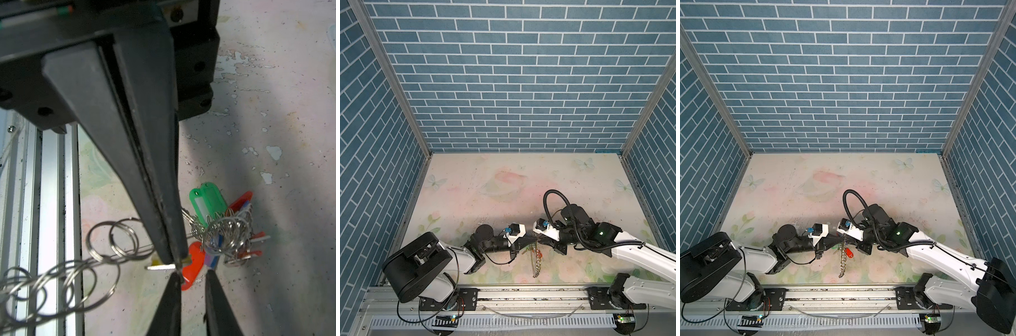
tool tip to the ribbed aluminium rail at (49, 196), distance please
I need it in cm.
22.4

